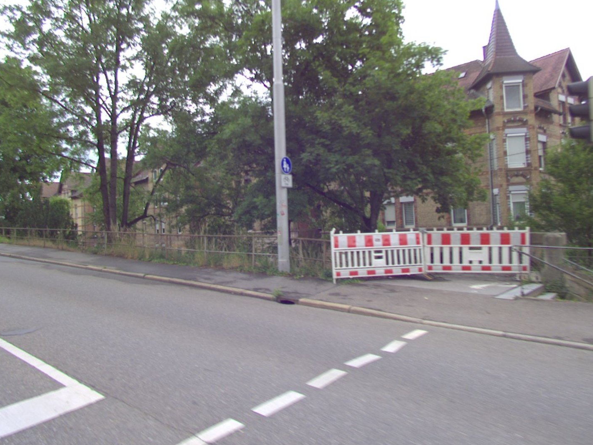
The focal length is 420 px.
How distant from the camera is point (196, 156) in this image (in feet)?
47.9

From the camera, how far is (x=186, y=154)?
14.3 metres

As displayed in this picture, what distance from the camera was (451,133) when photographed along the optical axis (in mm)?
13111

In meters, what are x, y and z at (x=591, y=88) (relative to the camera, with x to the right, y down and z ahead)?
(3.88, -1.73, 5.80)

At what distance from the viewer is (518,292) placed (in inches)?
308

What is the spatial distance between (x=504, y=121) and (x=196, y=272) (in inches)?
840

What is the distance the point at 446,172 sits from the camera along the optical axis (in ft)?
40.3

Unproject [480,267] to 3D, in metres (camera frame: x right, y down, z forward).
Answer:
(3.97, 0.94, 9.43)

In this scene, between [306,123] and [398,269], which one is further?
[306,123]

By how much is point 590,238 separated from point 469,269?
431 cm

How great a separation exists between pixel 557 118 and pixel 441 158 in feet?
67.1

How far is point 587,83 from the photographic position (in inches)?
223

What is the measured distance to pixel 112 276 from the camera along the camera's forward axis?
34.4ft

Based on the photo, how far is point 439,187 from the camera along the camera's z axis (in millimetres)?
12133

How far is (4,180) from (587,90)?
33370mm

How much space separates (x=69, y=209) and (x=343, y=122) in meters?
24.5

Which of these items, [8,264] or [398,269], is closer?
[398,269]

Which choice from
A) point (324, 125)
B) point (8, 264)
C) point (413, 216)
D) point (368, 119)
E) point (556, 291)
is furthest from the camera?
point (413, 216)

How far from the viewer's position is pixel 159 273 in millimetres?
10866

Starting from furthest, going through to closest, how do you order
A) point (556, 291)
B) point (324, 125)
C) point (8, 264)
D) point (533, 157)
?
point (533, 157)
point (8, 264)
point (324, 125)
point (556, 291)

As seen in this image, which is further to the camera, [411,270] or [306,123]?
[306,123]

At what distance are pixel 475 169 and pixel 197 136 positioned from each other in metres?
9.26

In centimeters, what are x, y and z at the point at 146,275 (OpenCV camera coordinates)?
(-390, 134, 1060)
